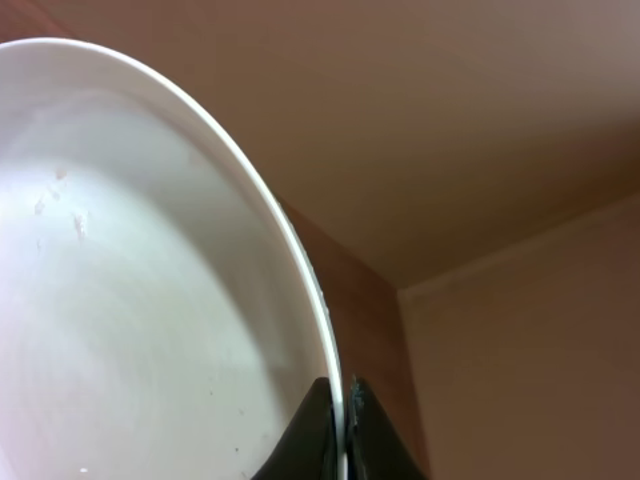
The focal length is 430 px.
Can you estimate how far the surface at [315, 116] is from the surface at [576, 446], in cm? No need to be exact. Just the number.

61

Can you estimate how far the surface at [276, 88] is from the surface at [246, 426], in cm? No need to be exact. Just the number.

49

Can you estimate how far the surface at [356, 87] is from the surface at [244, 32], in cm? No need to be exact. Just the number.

15

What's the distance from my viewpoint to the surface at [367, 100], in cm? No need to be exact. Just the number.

57

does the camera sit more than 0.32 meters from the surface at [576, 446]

Yes

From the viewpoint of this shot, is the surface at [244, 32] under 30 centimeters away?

No

